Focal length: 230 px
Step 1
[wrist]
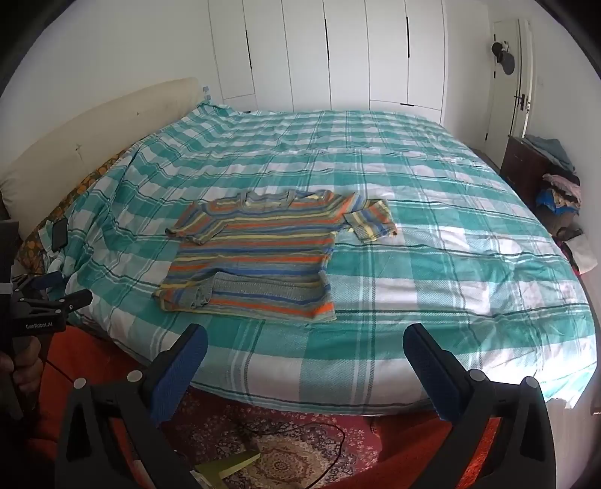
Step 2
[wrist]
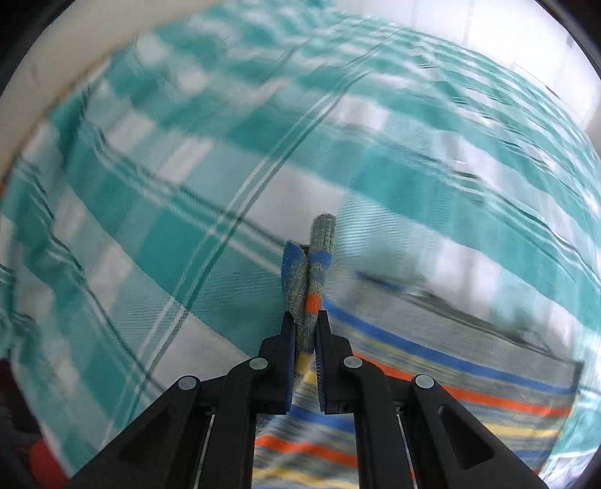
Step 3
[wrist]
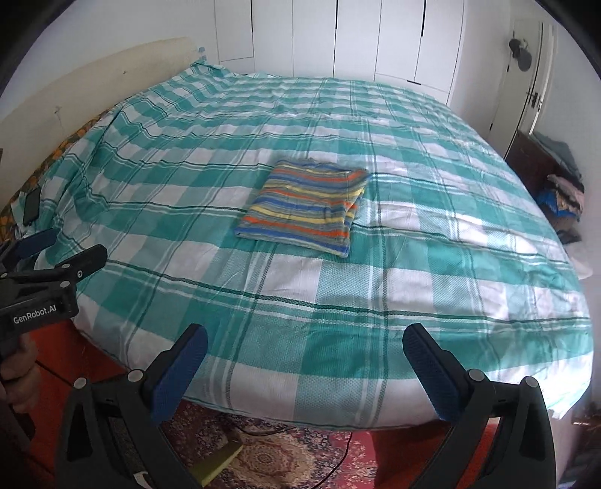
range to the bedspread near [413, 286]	12.5 inches
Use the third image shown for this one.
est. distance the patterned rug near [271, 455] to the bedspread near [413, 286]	24.9 inches
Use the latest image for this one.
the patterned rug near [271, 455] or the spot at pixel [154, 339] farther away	The patterned rug near [271, 455]
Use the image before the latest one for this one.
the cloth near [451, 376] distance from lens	5.5 inches
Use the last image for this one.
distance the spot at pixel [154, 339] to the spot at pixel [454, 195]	25.9 inches
